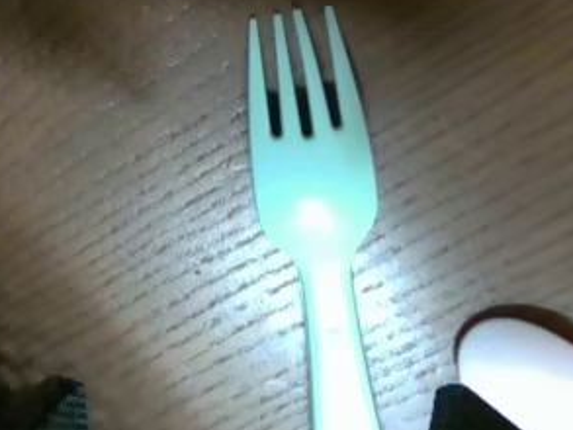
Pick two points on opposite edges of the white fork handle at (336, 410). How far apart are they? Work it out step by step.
Physical span ≈ 1.6 cm
Endpoints: (314, 414), (374, 405)
Apparent span = √((374 − 314)² + (414 − 405)²) = 61 px
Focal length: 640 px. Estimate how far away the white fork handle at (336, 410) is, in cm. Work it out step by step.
Distance = focal length × physical span ÷ apparent span = 640 × 1.6 ÷ 61 = 16.8 cm
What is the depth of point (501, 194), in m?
0.14
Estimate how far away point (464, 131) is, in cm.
13.8
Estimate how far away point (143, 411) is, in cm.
17.3
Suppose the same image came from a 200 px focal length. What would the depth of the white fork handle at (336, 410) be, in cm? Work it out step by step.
Distance = focal length × physical span ÷ apparent span = 200 × 1.6 ÷ 61 = 5.2 cm
